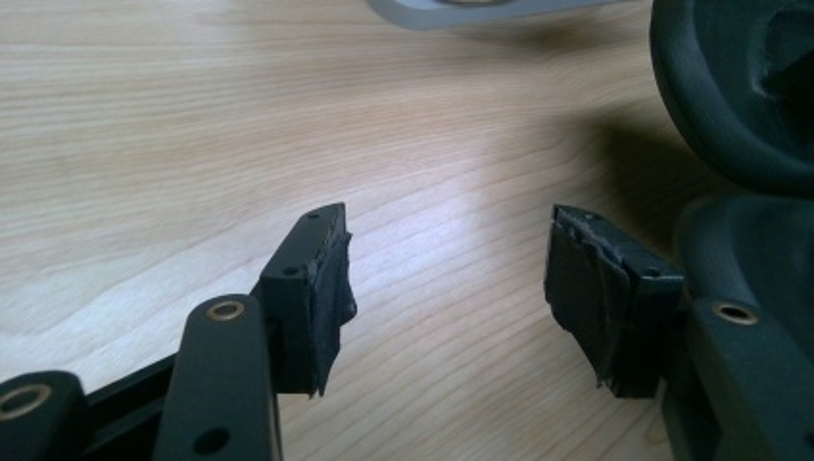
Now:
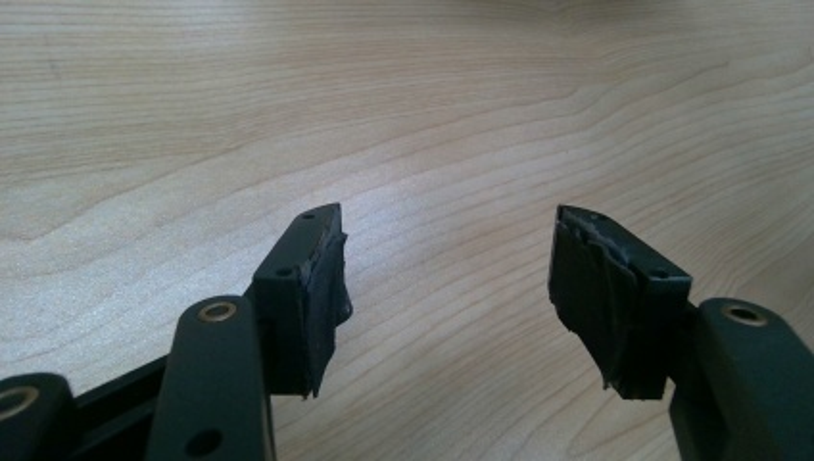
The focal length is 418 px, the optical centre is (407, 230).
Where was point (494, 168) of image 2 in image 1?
[480, 226]
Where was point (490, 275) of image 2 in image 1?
[476, 337]
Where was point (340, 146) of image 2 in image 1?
hidden
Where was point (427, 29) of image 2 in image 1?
[413, 92]
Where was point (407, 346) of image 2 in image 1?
[395, 415]
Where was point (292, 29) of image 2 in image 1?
[283, 105]
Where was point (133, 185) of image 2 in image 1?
[133, 272]
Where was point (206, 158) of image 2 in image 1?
[201, 240]
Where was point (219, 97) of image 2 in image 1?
[214, 178]
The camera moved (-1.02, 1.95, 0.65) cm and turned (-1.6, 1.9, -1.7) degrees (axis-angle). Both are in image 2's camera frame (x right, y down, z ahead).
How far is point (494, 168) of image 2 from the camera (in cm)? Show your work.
In image 1: (480, 226)
Lens distortion: small
With the camera's turn undone = (480, 226) rotated by (1.6, -1.9, 1.7) degrees = (466, 216)
Shift in y = 216 - 168 = 48 px
Pixels from centre = 216 - 230 = -14 px
Depth = (focal length * move down - pixels from centre * move ahead) / shift = (418 * 1.95 - (-14) * 0.65) / 48 = (815.1 - (-9.1)) / 48 = 824.2 / 48 = 17.2 cm
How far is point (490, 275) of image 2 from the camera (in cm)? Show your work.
In image 1: (476, 337)
Lens distortion: small
With the camera's turn undone = (476, 337) rotated by (1.6, -1.9, 1.7) degrees = (458, 326)
Shift in y = 326 - 275 = 51 px
Pixels from centre = 326 - 230 = 96 px
Depth = (focal length * move down - pixels from centre * move ahead) / shift = (418 * 1.95 - 96 * 0.65) / 51 = (815.1 - 62.4) / 51 = 752.7 / 51 = 14.8 cm
